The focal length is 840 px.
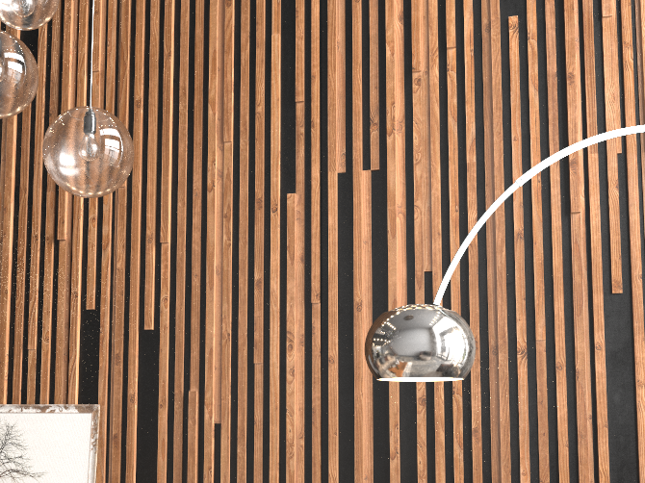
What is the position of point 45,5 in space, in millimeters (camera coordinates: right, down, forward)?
(-635, -538, 1962)

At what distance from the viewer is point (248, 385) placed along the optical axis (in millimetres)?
4176

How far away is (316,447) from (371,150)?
4.92 feet

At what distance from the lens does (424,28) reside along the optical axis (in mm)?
4376

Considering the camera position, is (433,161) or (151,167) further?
(151,167)

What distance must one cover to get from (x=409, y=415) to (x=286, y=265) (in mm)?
969

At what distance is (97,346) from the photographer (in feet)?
14.3

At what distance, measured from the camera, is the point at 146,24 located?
4.70m

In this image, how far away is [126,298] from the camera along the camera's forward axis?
14.4 feet

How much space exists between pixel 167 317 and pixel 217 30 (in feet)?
5.07

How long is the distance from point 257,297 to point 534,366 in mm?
1377

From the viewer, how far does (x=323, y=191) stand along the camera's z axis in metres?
4.31

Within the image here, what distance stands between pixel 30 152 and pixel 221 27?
49.7 inches

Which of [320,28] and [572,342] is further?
[320,28]

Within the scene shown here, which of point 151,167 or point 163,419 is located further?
point 151,167

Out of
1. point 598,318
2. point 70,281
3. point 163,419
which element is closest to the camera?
point 598,318

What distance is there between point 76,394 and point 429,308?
2562mm

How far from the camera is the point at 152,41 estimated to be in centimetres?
464

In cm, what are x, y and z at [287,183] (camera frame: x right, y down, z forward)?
(-18, -29, 436)

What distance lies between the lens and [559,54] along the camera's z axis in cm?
423

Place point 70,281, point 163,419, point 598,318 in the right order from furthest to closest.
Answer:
1. point 70,281
2. point 163,419
3. point 598,318

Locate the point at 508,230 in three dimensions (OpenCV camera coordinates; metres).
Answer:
(0.88, -0.05, 4.10)

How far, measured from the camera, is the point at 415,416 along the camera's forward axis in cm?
399
